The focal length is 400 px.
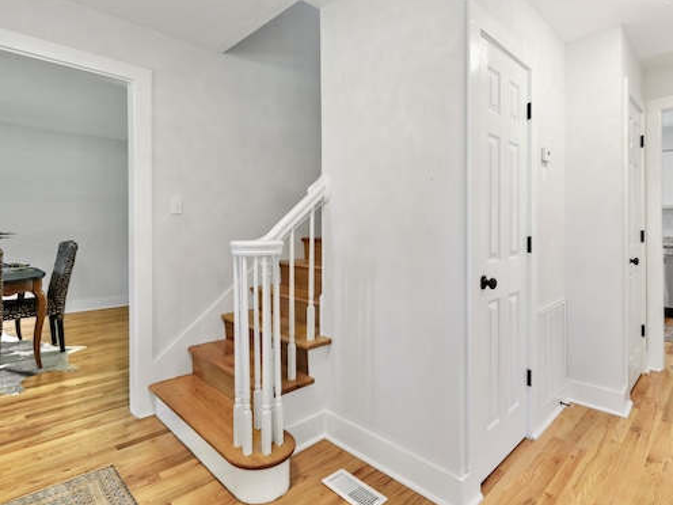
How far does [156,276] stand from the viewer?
238cm

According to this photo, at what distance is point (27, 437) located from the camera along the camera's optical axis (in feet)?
6.87

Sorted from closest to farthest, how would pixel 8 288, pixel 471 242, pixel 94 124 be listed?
pixel 471 242 → pixel 8 288 → pixel 94 124

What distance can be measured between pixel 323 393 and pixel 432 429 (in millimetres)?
648

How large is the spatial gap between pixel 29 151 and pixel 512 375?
5864 millimetres

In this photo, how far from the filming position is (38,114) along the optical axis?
443 centimetres

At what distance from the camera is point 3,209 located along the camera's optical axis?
15.8 ft

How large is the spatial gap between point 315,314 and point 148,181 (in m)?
1.23

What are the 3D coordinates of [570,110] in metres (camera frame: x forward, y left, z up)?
(2.49, -1.47, 0.89)

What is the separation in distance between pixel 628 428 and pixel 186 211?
2.83 meters

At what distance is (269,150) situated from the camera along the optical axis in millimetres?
2905

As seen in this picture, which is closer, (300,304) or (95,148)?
(300,304)

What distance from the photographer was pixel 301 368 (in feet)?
6.98

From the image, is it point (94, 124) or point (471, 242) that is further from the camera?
point (94, 124)

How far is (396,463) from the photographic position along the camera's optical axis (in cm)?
177

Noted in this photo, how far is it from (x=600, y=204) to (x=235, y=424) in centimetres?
236

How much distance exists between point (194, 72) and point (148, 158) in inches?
25.8

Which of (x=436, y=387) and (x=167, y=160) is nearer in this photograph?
(x=436, y=387)

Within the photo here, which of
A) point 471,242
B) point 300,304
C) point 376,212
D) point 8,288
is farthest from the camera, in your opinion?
point 8,288

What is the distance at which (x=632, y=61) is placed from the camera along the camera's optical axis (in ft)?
8.54

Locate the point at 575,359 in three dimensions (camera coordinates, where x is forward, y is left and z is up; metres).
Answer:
(2.54, -1.51, -0.67)

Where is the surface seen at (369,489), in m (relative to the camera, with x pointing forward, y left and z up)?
(1.69, -0.14, -0.98)

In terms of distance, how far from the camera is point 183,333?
2.52m
